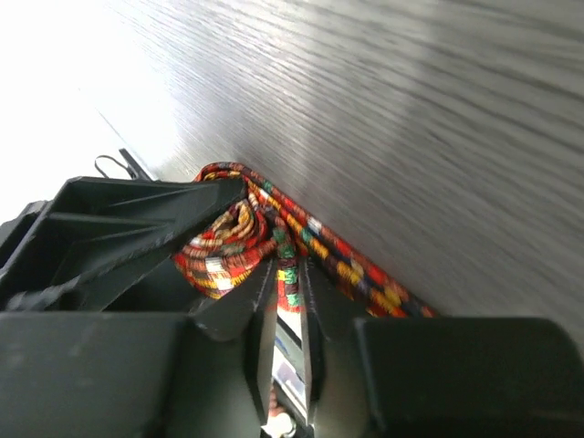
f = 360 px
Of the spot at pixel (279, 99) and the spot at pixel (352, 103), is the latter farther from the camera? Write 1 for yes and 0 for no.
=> 0
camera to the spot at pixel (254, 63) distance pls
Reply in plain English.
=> I'd estimate 4.1 inches.
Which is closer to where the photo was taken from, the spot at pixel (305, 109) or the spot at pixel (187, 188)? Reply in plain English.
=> the spot at pixel (305, 109)
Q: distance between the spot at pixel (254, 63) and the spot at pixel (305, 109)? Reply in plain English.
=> 0.9 inches or so.
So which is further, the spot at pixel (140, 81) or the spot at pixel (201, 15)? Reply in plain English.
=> The spot at pixel (140, 81) is farther.
